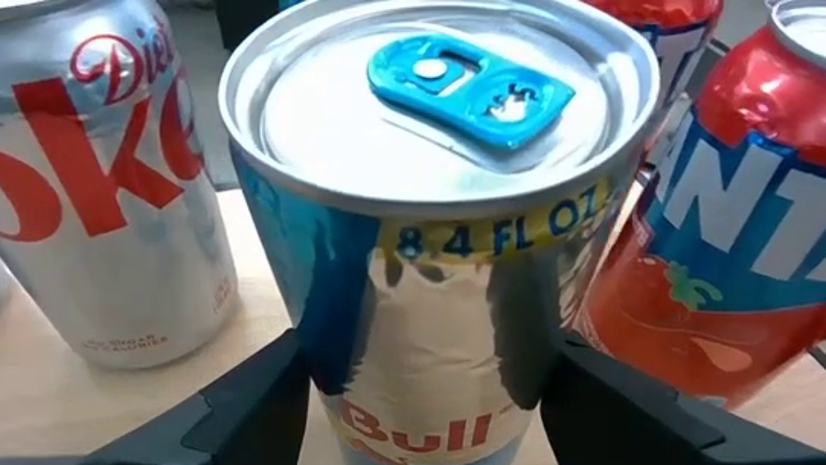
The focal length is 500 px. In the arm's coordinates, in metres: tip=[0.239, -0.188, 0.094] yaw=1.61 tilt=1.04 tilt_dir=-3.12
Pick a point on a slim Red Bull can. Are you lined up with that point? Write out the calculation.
Slim Red Bull can: at (425, 290)
Going straight down, the gripper lands at: (433, 355)
Error right in the image ≈ -0.007 m
Error up in the image ≈ -0.017 m (measured parallel to the ground, though from here the point appears above the landing spot)
Image right, in the arm's axes = (cos(yaw), sin(yaw)) = (cos(1.61), sin(1.61)) = (-0.039, 0.999)
Image up, in the arm's axes = (-sin(yaw), cos(yaw)) = (-0.999, -0.039)
Move = error right · image right + error up · image up = -0.007 · (-0.039, 0.999) + (-0.017) · (-0.999, -0.039) = (0.017, -0.006) m
New position = tip + move = (0.239, -0.188) + (0.017, -0.006) = (0.256, -0.194) m
Distance to move = √(0.017² + (-0.006)²) = 0.018 m
Lined up (within 0.02 m)? 0.018 < 0.02, so yes
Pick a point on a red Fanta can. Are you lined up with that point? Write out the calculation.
Red Fanta can: at (726, 214)
Going straight down, the gripper lands at: (433, 355)
Error right in the image ≈ 0.073 m
Error up in the image ≈ 0.034 m
Image right, in the arm's axes = (cos(yaw), sin(yaw)) = (cos(1.61), sin(1.61)) = (-0.039, 0.999)
Image up, in the arm's axes = (-sin(yaw), cos(yaw)) = (-0.999, -0.039)
Move = error right · image right + error up · image up = 0.073 · (-0.039, 0.999) + 0.034 · (-0.999, -0.039) = (-0.037, 0.072) m
New position = tip + move = (0.239, -0.188) + (-0.037, 0.072) = (0.202, -0.116) m
Distance to move = √((-0.037)² + 0.072²) = 0.081 m
Lined up (within 0.02 m)? 0.081 ≥ 0.02, so no
